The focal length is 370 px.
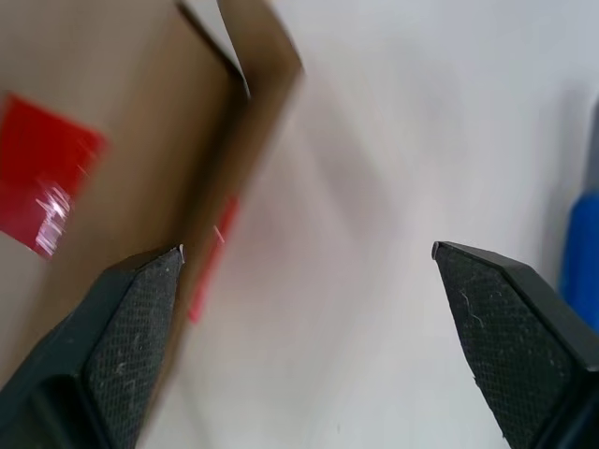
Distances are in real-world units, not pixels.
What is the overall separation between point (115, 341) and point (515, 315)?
72 millimetres

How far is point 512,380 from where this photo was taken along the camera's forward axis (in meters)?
0.07

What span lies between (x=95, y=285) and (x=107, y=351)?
0.02m

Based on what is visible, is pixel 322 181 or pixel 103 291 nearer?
pixel 103 291

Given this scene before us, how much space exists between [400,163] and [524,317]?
0.11 meters

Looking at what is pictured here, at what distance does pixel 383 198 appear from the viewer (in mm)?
162

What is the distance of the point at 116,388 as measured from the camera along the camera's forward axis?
0.06 metres

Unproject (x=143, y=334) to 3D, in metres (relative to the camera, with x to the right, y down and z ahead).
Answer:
(-0.030, 0.022, 0.075)

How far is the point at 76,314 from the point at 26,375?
0.039 feet

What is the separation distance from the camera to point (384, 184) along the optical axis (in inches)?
6.43

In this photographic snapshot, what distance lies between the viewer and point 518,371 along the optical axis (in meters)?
0.07

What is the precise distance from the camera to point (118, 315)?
6.5cm

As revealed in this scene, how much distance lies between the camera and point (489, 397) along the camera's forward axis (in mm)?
76

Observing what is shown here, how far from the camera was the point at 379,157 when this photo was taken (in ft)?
0.54

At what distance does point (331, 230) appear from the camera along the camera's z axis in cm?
16.4

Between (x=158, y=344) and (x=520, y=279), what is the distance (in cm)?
7.7

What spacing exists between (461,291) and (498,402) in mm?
25

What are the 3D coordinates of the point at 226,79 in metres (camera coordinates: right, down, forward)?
(-0.027, -0.057, 0.149)

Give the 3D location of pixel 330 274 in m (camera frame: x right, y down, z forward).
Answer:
(0.015, 0.022, 0.159)

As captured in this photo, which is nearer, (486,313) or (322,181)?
(486,313)
